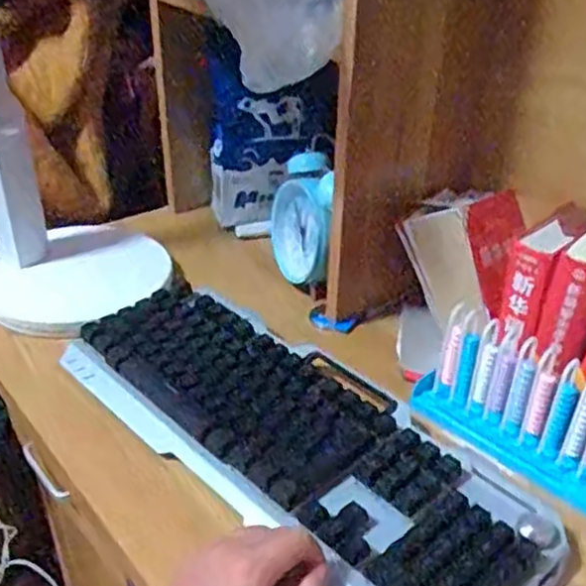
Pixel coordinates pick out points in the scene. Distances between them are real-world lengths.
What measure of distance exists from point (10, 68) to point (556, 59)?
59.8 cm

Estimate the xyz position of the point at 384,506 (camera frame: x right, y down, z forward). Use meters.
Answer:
(0.063, 0.148, 0.491)

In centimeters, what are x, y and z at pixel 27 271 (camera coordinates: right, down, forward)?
(-27.5, -2.2, 76.1)

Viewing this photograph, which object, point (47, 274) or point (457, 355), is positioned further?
point (47, 274)

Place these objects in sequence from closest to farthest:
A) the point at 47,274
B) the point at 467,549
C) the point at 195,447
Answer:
1. the point at 467,549
2. the point at 195,447
3. the point at 47,274

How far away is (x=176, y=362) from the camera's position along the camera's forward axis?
0.627 metres

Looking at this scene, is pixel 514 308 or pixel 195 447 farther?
pixel 514 308

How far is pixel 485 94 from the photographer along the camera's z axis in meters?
0.659

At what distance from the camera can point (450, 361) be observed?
0.605 meters

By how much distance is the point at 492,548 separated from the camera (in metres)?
0.458

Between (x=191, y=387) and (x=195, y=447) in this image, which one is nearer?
(x=195, y=447)

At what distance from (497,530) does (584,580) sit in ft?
0.218

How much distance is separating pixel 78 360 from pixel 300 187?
279 millimetres

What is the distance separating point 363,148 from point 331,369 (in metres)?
0.203

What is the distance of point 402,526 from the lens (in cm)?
47.7

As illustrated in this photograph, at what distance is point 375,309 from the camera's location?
744mm

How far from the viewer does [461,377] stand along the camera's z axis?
60.0 centimetres

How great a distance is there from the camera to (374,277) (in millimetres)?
724

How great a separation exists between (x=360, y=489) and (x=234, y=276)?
0.449 m

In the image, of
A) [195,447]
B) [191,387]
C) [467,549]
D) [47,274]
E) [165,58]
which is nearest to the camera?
[467,549]

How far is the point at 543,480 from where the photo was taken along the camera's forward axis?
1.779ft

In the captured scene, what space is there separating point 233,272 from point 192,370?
30.3 cm

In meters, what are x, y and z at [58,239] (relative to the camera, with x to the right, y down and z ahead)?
(-0.256, -0.057, 0.805)
